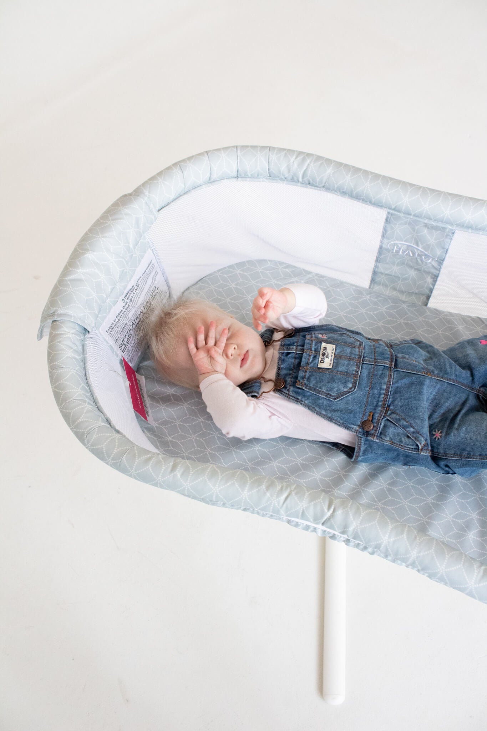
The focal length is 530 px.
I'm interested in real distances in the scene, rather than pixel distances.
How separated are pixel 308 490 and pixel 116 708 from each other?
2.37ft

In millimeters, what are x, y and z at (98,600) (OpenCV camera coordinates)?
(-334, 542, 1223)

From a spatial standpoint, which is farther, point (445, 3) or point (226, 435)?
point (445, 3)

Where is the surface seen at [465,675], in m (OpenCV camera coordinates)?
(0.47, 0.65, 1.12)

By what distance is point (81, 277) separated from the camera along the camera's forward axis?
885 mm

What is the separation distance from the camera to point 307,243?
3.91 feet

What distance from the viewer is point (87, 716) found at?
3.67 feet

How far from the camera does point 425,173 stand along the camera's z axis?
171 cm

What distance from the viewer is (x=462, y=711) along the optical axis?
3.58 feet

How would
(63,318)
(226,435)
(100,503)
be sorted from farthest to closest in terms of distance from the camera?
1. (100,503)
2. (226,435)
3. (63,318)

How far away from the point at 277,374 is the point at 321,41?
1530 mm

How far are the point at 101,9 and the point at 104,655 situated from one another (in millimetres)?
2145

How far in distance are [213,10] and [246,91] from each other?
46cm

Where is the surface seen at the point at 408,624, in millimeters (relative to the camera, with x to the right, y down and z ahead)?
(364, 571, 1172)

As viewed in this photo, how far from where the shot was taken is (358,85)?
1.88 meters

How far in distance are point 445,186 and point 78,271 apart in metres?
1.28

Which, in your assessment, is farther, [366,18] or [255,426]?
[366,18]

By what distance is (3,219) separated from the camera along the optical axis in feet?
5.64

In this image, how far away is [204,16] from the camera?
2066mm

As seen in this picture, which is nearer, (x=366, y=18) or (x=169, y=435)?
(x=169, y=435)

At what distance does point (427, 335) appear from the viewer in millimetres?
1188

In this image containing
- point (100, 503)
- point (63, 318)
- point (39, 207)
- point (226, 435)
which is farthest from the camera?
point (39, 207)

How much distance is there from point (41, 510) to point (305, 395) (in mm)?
742
